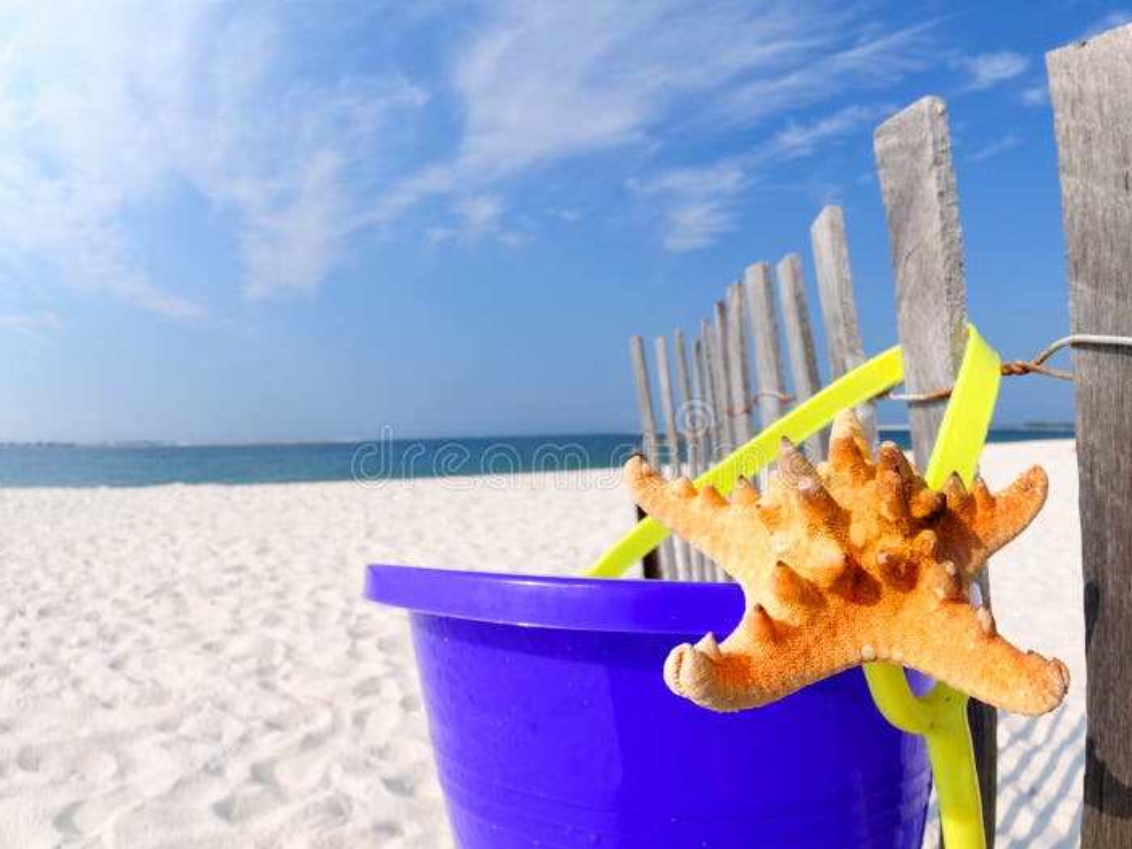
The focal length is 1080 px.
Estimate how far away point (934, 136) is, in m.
0.548
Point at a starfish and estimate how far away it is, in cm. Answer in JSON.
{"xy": [851, 575], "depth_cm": 33.4}
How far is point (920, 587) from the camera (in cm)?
33.4
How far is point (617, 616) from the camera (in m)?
0.400
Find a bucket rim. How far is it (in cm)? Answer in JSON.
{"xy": [557, 600], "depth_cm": 40.9}
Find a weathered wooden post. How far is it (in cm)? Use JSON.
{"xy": [934, 316], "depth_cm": 56.9}
